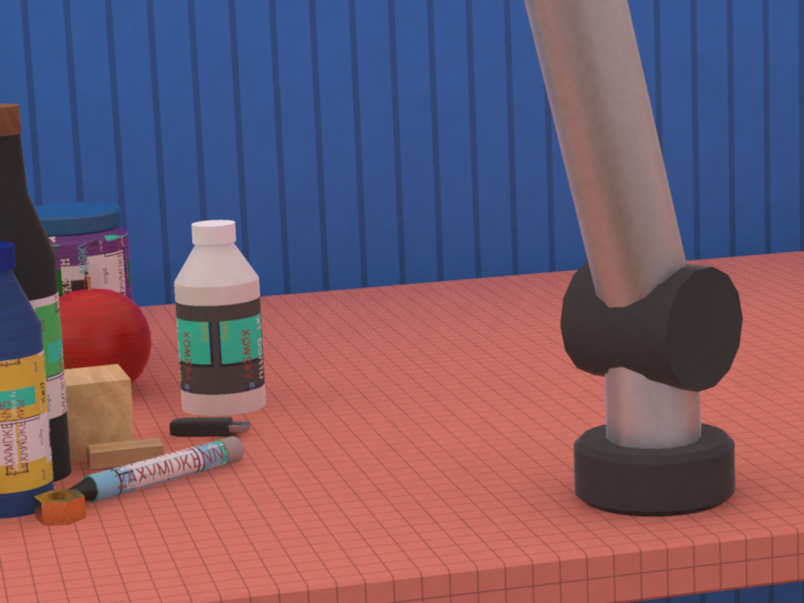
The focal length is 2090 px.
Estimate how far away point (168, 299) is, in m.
1.944
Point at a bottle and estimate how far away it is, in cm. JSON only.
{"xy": [219, 326], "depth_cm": 143.1}
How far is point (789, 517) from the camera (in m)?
1.154
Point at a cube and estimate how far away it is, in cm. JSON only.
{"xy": [97, 407], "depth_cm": 133.5}
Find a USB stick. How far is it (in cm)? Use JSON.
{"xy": [206, 426], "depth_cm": 138.3}
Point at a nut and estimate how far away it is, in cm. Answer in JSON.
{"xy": [60, 507], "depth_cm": 119.6}
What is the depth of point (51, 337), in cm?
127.9
